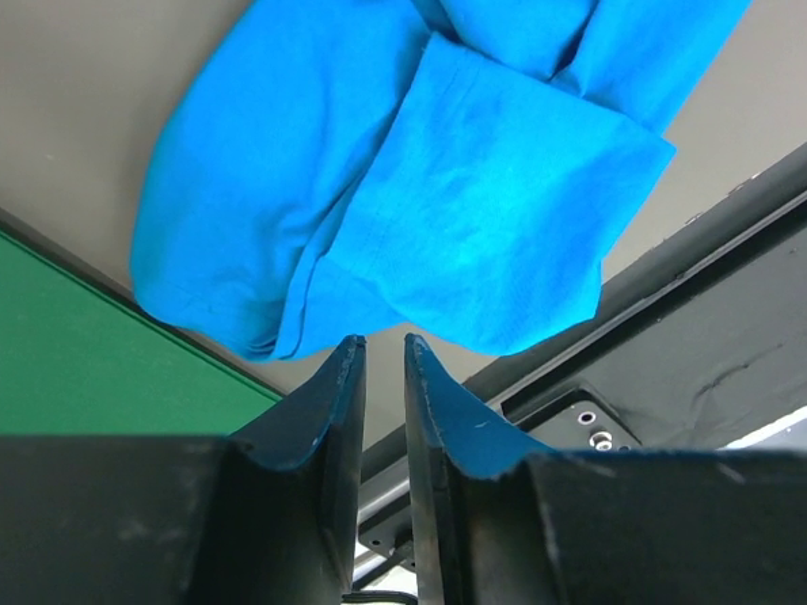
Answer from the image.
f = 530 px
Which way the green board at (42, 354) moves to reach the blue cloth at (419, 140), left or right in the image: right.
Along the image's vertical axis, the green board at (42, 354) is displaced from the blue cloth at (419, 140) in this direction: down.
